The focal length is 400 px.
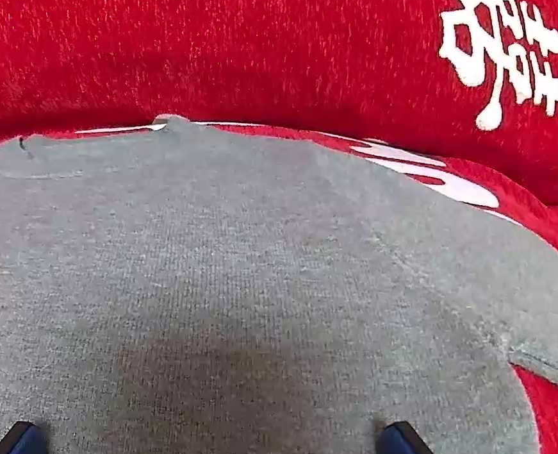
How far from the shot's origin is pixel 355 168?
26.3cm

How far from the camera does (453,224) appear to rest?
0.734ft

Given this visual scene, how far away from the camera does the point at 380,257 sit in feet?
0.59

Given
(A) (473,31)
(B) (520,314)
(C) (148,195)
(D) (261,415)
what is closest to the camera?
(D) (261,415)

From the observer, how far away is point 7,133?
0.31 m

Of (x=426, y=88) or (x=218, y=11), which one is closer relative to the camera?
(x=218, y=11)

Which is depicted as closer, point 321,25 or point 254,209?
point 254,209

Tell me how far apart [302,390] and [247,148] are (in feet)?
0.61

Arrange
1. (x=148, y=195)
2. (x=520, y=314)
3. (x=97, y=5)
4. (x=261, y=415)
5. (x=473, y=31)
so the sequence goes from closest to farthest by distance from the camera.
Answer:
(x=261, y=415)
(x=520, y=314)
(x=148, y=195)
(x=97, y=5)
(x=473, y=31)

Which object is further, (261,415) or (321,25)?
(321,25)

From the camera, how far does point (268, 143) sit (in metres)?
0.28

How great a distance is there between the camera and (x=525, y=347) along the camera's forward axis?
14.4 cm

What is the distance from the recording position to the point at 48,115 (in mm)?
303

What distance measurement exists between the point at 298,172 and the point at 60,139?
200mm

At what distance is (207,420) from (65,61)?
0.30 metres

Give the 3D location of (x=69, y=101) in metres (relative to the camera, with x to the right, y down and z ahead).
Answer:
(-0.173, -0.118, 0.297)

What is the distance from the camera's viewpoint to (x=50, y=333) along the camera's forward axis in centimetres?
11.7

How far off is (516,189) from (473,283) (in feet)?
0.83

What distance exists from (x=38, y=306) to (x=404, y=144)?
343 mm

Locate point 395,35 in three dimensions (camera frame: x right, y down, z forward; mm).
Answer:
(101, -162, 292)

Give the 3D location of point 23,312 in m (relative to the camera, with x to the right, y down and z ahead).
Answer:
(-0.095, 0.029, 0.123)

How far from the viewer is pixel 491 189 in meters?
0.34

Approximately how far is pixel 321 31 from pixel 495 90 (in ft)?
0.56
